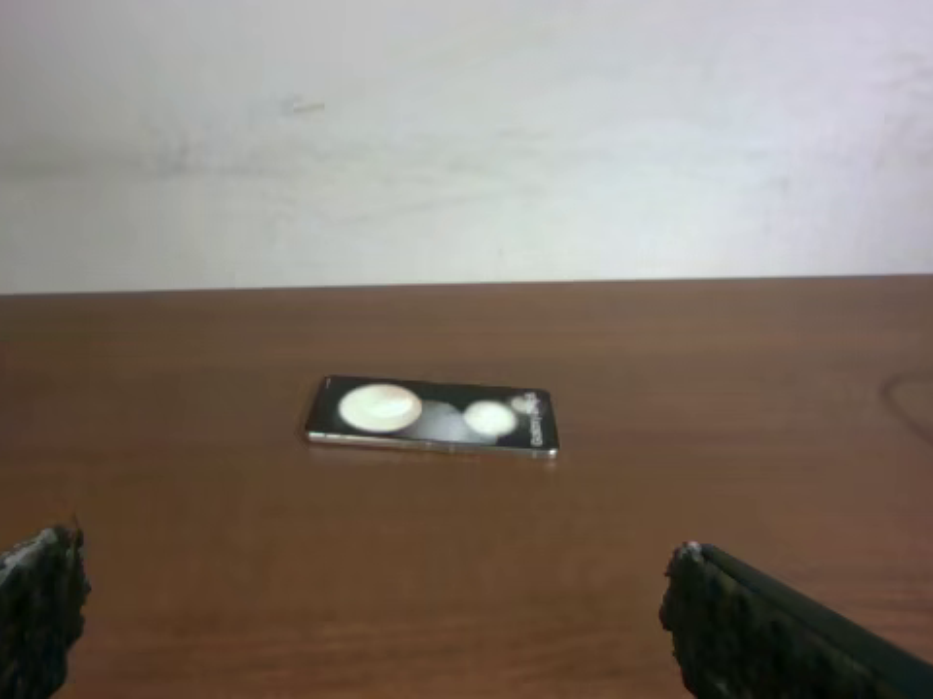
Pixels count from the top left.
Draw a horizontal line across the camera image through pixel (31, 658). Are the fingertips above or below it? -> above
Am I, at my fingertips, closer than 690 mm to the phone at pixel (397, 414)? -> yep
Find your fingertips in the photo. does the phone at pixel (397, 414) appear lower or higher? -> higher
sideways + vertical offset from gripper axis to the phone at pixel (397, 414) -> right by 7 mm and down by 162 mm
